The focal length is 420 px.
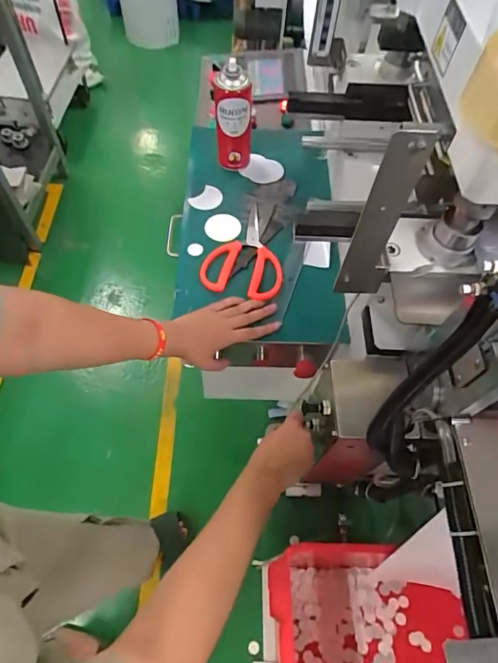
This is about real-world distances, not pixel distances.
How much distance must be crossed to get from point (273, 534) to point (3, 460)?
2.860ft

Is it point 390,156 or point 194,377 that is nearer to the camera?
point 390,156

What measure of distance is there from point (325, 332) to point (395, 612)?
953 mm

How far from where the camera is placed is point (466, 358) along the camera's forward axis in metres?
0.402

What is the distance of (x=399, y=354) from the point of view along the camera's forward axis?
1.831 feet

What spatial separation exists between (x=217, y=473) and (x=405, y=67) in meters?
1.169

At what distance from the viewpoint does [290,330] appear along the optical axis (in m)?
0.646

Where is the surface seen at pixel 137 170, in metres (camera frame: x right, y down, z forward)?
(-0.559, -0.803, 2.112)

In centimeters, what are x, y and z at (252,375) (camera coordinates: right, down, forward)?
(0.7, 10.7, 101.3)

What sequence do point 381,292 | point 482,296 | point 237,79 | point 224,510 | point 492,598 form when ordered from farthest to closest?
point 237,79 → point 381,292 → point 224,510 → point 492,598 → point 482,296

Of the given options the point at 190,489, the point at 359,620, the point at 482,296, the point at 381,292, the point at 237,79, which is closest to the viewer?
the point at 482,296

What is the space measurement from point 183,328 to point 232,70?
42.0 cm

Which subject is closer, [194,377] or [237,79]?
[237,79]

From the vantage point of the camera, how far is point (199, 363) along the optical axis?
25.14 inches

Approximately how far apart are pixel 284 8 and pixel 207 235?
191.3cm

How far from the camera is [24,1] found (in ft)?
6.334

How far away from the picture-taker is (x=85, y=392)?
1.440 m

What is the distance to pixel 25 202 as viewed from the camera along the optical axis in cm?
163.1

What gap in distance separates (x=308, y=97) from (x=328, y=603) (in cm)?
122.1

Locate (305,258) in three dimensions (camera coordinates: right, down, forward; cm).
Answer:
(9.6, -12.3, 72.2)

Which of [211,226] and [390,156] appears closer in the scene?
[390,156]

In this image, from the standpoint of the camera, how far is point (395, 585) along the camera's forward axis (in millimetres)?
1159

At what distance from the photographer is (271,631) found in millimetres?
1093
